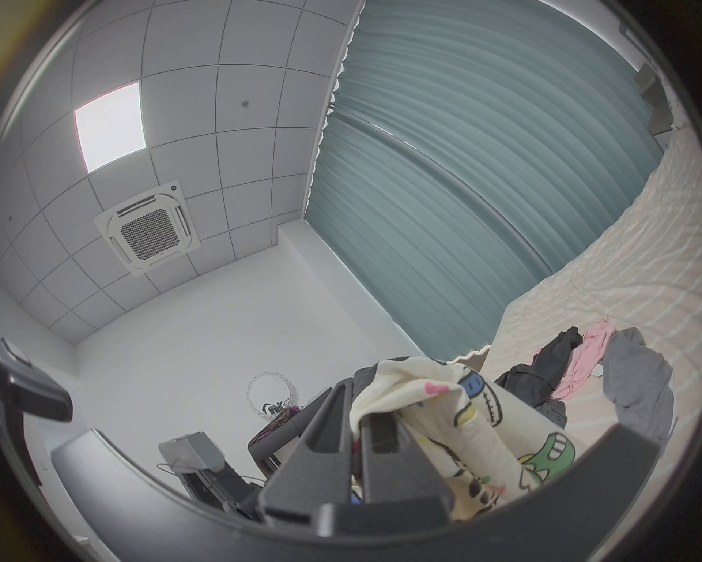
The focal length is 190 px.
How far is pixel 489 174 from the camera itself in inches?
39.73

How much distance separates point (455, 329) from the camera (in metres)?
1.78

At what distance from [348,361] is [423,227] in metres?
1.75

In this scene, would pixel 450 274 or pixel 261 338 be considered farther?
pixel 261 338

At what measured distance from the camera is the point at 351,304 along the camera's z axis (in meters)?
2.30

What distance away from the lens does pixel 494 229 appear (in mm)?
1140

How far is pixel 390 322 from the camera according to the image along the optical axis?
91.56 inches

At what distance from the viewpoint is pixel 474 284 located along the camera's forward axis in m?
1.45

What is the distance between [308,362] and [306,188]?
229.9 cm

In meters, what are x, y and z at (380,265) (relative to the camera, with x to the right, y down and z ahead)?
(0.345, -0.185, 2.161)

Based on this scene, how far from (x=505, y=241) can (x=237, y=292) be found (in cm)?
291.5

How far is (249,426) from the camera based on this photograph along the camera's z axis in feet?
4.96

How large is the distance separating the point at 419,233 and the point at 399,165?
25.12 inches

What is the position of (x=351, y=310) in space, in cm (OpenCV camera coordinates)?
(0.8, 35.0, 225.3)

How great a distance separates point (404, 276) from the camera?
78.00 inches

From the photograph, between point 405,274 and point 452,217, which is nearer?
point 452,217

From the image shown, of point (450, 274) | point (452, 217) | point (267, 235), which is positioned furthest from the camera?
point (267, 235)

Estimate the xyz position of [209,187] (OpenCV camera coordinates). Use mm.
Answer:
(-1445, -956, 1530)

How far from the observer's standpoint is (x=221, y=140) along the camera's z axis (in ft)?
4.12

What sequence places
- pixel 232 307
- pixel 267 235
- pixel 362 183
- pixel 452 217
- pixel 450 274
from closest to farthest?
1. pixel 452 217
2. pixel 450 274
3. pixel 362 183
4. pixel 232 307
5. pixel 267 235

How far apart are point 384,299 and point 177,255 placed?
2619mm

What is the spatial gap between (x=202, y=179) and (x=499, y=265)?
2.75 metres

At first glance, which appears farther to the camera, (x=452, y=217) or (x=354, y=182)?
(x=354, y=182)
